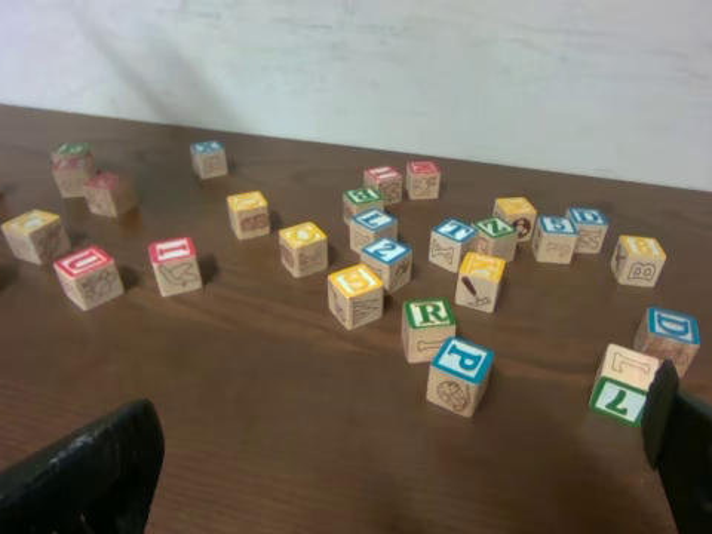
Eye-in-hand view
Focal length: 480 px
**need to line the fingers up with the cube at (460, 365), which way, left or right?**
Right!

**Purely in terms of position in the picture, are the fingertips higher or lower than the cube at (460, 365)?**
In the picture, the fingertips appear lower than the cube at (460, 365).

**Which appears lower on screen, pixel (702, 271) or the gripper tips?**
In the frame, the gripper tips appear lower than pixel (702, 271).

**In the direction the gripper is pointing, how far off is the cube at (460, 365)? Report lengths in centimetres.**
Close to 15.7cm.

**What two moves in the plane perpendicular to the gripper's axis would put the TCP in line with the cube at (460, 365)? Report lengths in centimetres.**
It's 3.5cm right and 9.7cm down in the gripper's frame.

